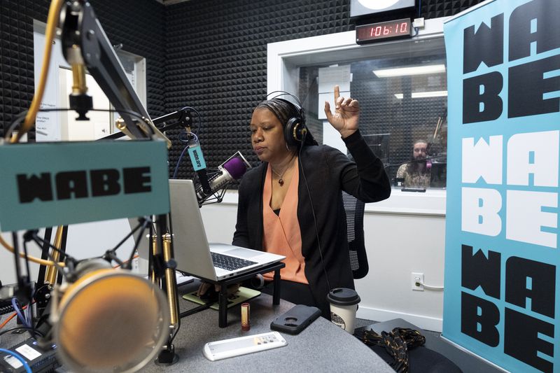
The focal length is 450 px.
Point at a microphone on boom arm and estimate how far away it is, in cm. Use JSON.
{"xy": [222, 179], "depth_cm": 142.4}
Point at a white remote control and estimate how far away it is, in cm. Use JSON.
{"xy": [243, 345], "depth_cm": 105.7}
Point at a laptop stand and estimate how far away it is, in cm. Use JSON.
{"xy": [236, 280], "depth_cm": 118.6}
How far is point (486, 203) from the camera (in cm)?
178.9
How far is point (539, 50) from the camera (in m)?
1.584
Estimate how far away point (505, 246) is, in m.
1.715
